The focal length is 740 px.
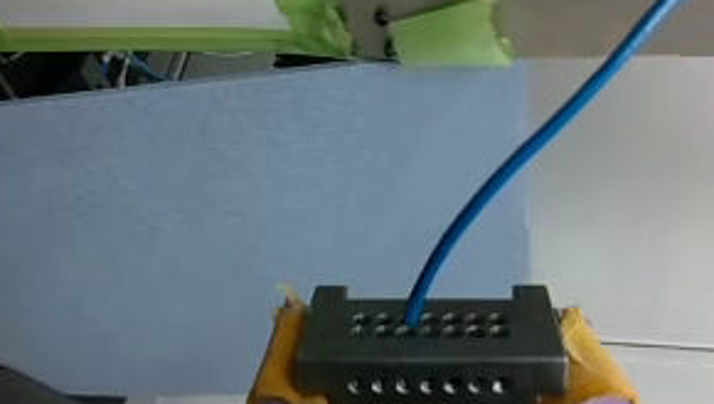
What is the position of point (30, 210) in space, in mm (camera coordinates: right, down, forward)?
(-288, 8, 686)

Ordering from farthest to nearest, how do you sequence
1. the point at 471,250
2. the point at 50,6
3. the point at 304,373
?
the point at 471,250, the point at 50,6, the point at 304,373

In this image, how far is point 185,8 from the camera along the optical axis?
55.5 cm

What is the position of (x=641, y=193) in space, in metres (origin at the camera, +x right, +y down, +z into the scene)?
(0.361, -0.011, 0.920)

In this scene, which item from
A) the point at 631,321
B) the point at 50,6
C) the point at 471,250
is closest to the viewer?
the point at 50,6

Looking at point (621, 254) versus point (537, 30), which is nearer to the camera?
point (537, 30)

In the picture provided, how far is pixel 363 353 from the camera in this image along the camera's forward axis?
0.351 feet

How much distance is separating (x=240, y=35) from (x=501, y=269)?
353 mm

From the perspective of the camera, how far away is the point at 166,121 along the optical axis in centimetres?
60.0

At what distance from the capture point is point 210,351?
889 millimetres

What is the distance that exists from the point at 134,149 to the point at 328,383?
1.797 feet

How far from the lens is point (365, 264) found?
0.741m

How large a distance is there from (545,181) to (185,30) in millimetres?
542

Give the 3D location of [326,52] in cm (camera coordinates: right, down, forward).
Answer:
(-2.2, -11.0, 55.9)

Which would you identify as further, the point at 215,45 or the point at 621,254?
the point at 621,254

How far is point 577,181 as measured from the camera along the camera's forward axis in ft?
3.104

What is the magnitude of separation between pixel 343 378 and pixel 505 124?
1.686ft

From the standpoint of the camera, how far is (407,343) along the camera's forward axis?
0.358 ft

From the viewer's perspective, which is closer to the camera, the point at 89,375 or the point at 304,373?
the point at 304,373

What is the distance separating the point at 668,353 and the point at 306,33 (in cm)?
57.7

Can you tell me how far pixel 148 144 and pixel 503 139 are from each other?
0.947ft

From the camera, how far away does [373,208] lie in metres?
0.676

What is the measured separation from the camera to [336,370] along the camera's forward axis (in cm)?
10.7
